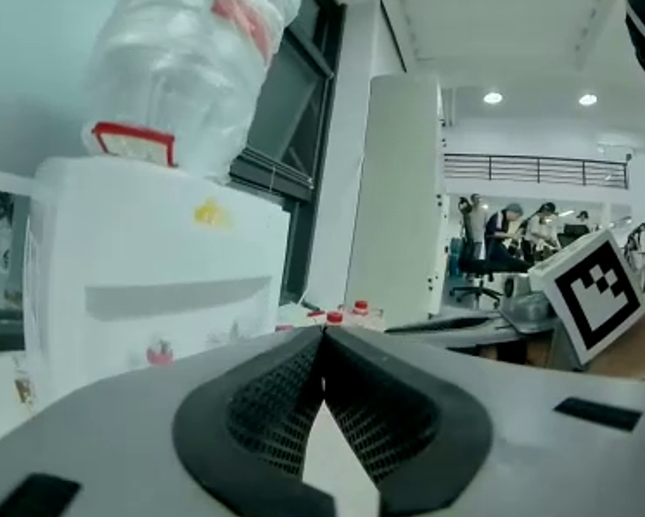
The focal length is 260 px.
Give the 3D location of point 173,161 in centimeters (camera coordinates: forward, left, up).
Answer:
(28.3, 18.8, 11.5)

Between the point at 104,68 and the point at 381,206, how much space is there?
1.477 m

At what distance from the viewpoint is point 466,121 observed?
462.9 cm

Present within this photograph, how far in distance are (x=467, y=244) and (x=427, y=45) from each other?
2603mm

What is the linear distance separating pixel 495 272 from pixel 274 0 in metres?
3.534

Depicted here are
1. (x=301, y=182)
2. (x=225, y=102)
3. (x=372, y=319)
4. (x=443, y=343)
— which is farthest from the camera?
(x=301, y=182)

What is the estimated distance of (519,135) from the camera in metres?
4.197

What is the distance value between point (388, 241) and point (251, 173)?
87.1cm

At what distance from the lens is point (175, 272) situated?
0.820 ft

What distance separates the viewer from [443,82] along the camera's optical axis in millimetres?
2615

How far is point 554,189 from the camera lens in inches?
172.48

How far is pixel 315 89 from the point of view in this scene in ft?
5.339

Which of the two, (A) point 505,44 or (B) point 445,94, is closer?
(A) point 505,44

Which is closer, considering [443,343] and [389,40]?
[443,343]

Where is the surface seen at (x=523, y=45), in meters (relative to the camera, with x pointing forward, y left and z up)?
(1.907, -2.384, 2.317)

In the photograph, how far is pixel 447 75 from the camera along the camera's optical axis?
2571 millimetres

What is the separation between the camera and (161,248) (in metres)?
0.231

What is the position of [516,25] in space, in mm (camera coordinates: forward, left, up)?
(1651, -2110, 2333)

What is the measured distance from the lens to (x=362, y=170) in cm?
158.3

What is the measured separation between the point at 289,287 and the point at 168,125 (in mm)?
1582

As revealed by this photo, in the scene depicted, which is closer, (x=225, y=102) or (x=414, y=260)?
(x=225, y=102)

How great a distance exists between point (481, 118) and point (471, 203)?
275.8 cm

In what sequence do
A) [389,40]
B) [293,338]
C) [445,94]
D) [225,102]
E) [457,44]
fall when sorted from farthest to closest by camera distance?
1. [445,94]
2. [457,44]
3. [389,40]
4. [225,102]
5. [293,338]
